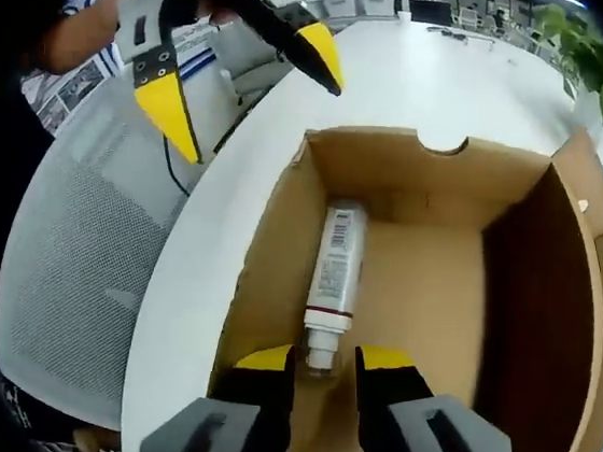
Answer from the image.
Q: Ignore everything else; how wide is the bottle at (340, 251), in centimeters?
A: 2.8 centimeters.
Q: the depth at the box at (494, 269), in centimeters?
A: 13.7 centimeters.
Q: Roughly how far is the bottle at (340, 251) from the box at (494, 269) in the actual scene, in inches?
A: 4.8 inches.
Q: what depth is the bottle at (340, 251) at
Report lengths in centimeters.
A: 14.2 centimeters.
